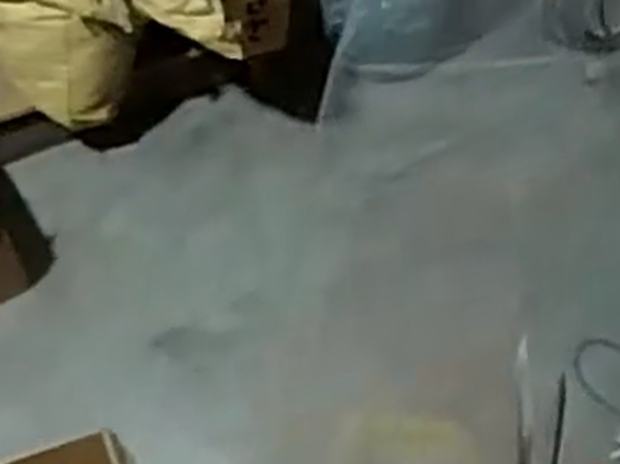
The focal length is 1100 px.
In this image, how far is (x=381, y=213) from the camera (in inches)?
67.76

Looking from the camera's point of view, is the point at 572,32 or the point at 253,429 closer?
the point at 572,32

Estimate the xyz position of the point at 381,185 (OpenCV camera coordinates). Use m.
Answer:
(0.114, -0.074, 1.755)

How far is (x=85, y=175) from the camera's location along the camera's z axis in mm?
1893

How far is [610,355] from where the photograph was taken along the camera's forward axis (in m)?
1.609

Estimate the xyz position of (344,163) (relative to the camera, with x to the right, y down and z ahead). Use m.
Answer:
(0.057, -0.113, 1.801)

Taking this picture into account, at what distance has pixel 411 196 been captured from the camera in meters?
1.717

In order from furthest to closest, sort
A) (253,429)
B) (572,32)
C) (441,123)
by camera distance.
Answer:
(441,123), (253,429), (572,32)

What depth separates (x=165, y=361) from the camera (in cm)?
166.0

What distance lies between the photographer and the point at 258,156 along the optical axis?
6.059ft

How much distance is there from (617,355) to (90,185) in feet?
2.977

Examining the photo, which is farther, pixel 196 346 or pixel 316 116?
pixel 316 116

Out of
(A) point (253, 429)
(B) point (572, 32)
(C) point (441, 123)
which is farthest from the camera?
(C) point (441, 123)

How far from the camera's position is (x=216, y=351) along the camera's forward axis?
1.654 meters

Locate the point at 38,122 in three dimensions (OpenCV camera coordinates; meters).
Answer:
(-0.482, -0.195, 1.958)

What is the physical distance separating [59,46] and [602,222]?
2.966 feet

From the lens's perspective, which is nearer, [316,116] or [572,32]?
[572,32]

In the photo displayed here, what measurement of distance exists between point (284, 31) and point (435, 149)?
334 mm

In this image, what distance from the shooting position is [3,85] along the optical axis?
1854mm

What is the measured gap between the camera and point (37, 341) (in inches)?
66.94

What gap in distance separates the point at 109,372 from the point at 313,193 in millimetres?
432

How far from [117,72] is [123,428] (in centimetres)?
57.0

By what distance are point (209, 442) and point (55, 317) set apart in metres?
0.328
